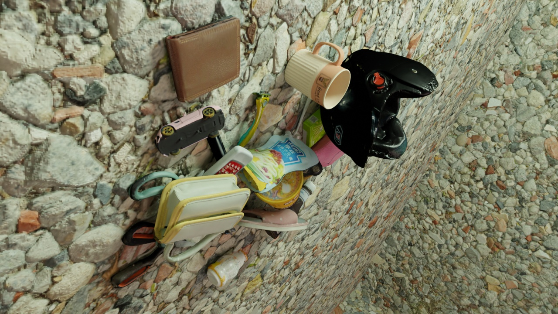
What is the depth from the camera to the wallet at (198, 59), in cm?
59.4
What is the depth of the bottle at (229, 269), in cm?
103.5
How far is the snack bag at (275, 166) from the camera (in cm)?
85.5
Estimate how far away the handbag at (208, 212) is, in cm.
73.7
